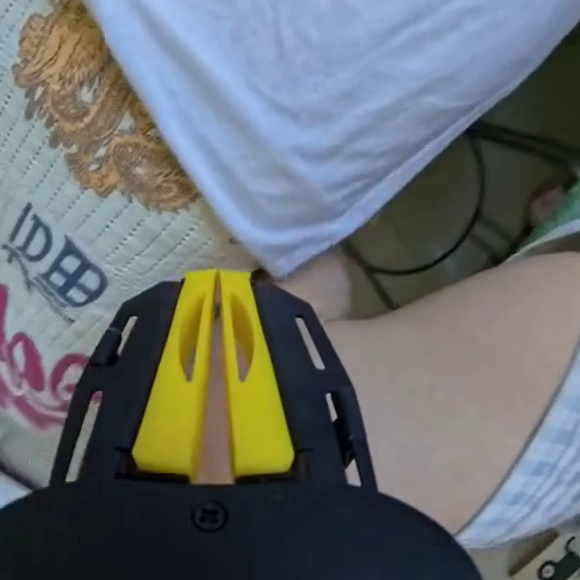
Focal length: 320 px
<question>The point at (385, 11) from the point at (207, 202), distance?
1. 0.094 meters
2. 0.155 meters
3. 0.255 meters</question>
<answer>2.</answer>
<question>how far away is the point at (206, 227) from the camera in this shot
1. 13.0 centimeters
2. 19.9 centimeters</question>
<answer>2.</answer>
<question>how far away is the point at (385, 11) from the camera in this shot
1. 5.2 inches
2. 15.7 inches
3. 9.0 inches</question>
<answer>1.</answer>
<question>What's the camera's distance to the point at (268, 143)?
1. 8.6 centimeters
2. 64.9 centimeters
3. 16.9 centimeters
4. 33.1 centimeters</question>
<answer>3.</answer>
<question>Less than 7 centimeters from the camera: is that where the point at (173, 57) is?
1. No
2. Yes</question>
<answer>1.</answer>
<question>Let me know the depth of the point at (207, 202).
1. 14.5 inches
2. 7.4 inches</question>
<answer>2.</answer>
